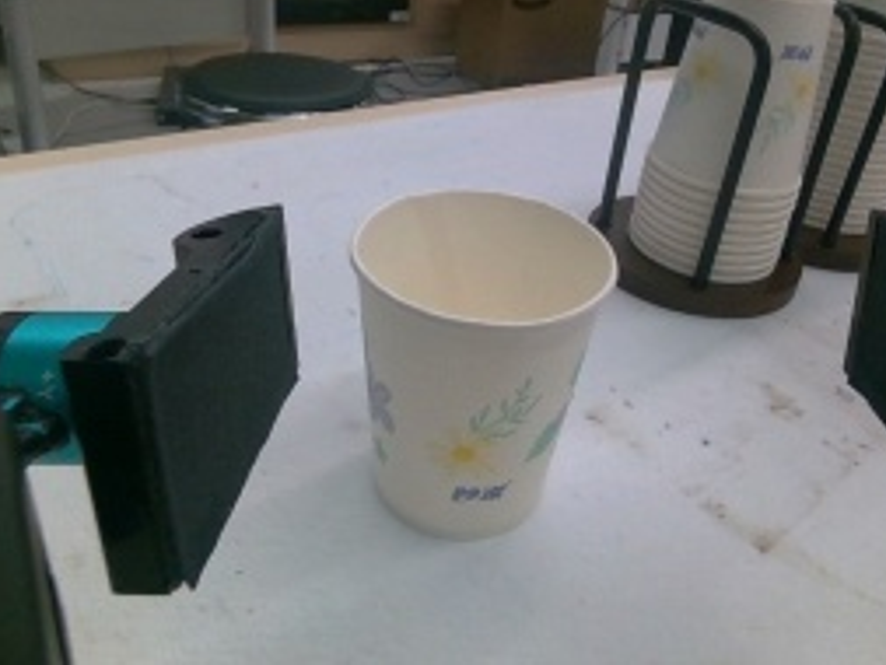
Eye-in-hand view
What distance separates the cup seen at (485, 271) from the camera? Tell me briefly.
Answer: From where the picture was taken, the cup seen at (485, 271) is about 232 mm away.
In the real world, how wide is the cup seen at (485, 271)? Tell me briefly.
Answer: Side to side, the width of the cup seen at (485, 271) is about 53 mm.
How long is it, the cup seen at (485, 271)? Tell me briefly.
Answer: The physical length of the cup seen at (485, 271) comes to roughly 97 mm.
